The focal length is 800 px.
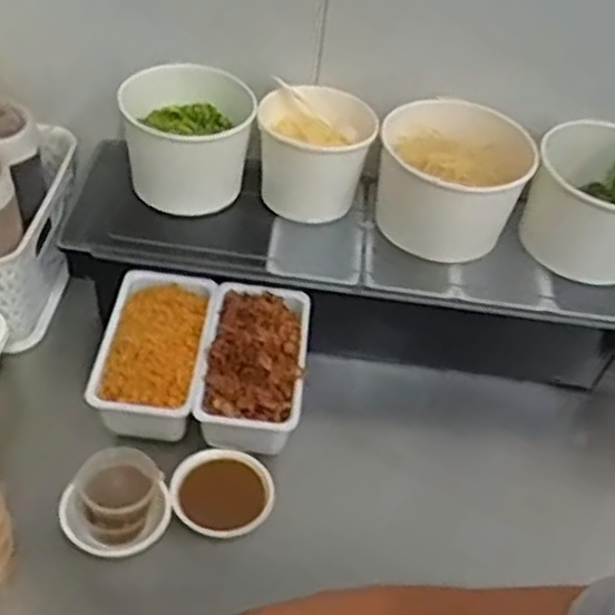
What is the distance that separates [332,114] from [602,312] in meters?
0.276

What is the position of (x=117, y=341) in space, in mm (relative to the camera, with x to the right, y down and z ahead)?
(-140, 25, 582)

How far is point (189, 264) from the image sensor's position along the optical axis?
646mm

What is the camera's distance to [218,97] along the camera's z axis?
0.689 meters

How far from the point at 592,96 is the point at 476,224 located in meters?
0.250

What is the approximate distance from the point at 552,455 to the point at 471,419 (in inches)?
2.84

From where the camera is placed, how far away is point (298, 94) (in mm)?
672

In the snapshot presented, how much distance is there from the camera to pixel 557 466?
66.7 centimetres

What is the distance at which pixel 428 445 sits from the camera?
68.1 centimetres

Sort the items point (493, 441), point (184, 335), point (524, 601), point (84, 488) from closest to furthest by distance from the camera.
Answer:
1. point (524, 601)
2. point (84, 488)
3. point (184, 335)
4. point (493, 441)

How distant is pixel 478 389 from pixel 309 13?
1.119 ft

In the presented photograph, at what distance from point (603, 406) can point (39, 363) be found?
19.38 inches

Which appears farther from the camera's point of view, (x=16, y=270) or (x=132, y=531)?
(x=16, y=270)

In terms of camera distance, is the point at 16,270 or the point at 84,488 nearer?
the point at 84,488

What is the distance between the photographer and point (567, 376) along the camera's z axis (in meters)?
0.728

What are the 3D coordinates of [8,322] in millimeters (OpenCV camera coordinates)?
(-241, 12, 638)

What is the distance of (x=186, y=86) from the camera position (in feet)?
2.229

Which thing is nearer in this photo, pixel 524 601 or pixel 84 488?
pixel 524 601

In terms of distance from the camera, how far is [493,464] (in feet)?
2.209

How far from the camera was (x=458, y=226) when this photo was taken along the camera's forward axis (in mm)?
637

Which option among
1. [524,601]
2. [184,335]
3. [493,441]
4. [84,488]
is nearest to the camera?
[524,601]

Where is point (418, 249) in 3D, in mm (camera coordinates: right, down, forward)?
(91, -47, 658)

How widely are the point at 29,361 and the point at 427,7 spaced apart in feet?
1.676
